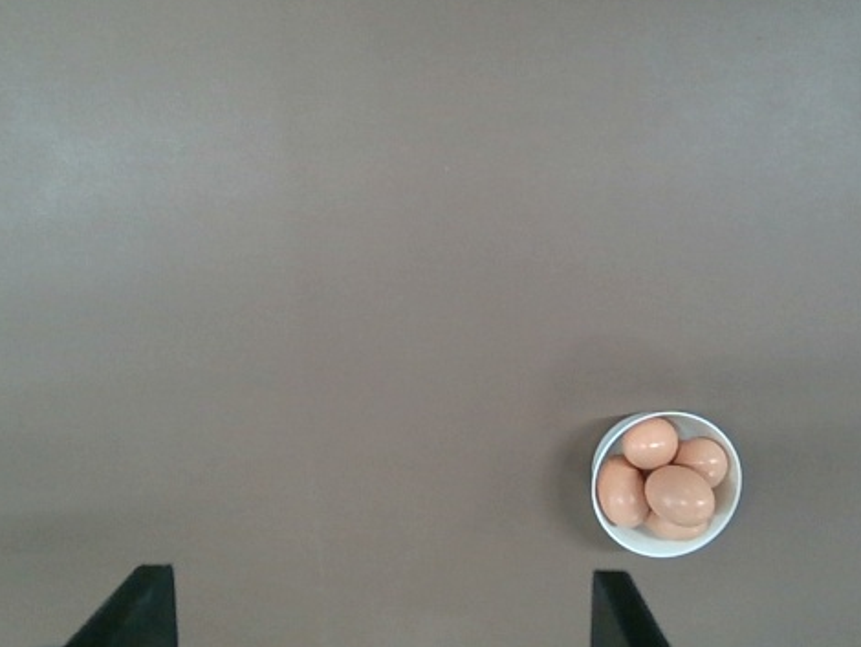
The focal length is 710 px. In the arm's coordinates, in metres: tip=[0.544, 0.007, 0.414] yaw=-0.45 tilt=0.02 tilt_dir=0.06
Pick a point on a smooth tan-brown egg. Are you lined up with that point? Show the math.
Smooth tan-brown egg: at (678, 493)
Going straight down, the gripper lands at: (408, 348)
Gap right in the image ≈ 0.200 m
Gap up in the image ≈ -0.106 m
Image right, in the arm's axes = (cos(yaw), sin(yaw)) = (cos(-0.45), sin(-0.45)) = (0.900, -0.435)
Image up, in the arm's axes = (-sin(yaw), cos(yaw)) = (0.435, 0.900)
Move = gap right · image right + gap up · image up = 0.200 · (0.900, -0.435) + (-0.106) · (0.435, 0.900) = (0.134, -0.182) m
New position = tip + move = (0.544, 0.007) + (0.134, -0.182) = (0.678, -0.175) m
Length of the move = √(0.134² + (-0.182)²) = 0.226 m
Lined up (within 0.02 m)? 0.226 ≥ 0.02, so no
